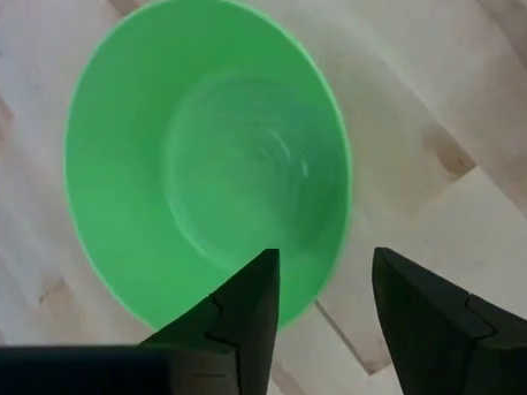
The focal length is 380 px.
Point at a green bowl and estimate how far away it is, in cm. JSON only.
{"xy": [208, 171], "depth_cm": 17.7}
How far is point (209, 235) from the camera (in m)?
0.181
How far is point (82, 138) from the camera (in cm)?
14.8
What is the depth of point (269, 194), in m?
0.167
